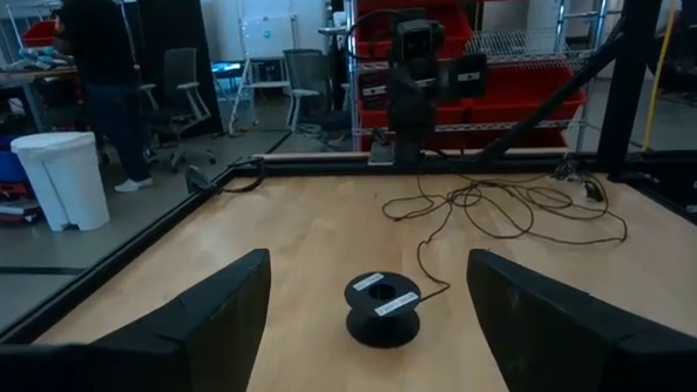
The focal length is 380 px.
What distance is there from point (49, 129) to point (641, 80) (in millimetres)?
3756

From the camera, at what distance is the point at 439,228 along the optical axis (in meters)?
0.525

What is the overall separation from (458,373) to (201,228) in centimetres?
42.3

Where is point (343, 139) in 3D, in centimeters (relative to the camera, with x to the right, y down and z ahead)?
(-5.0, -51.0, 342.9)

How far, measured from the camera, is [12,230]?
8.624 ft

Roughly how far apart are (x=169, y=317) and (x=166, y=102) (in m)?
3.964

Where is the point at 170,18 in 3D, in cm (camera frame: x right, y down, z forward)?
(-173.2, -173.1, 366.3)

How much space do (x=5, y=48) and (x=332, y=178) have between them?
16.906 ft

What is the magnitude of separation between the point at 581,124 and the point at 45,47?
14.061 ft

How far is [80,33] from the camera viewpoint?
2.669 metres

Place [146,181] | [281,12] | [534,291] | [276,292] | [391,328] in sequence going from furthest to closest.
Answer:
1. [281,12]
2. [146,181]
3. [276,292]
4. [391,328]
5. [534,291]

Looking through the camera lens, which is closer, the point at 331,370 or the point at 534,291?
the point at 534,291

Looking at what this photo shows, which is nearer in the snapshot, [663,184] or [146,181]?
[663,184]

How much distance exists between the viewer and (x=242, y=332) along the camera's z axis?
0.265 feet

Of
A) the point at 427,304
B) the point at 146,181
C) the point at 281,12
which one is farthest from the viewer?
the point at 281,12

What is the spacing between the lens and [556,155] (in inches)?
29.71

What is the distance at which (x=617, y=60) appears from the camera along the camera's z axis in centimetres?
63.8

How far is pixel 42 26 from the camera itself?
344.6cm

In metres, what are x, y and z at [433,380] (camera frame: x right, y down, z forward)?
(0.065, 0.142, 0.289)

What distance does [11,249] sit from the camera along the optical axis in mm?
2370

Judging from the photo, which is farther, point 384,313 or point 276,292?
point 276,292

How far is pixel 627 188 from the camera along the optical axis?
626mm
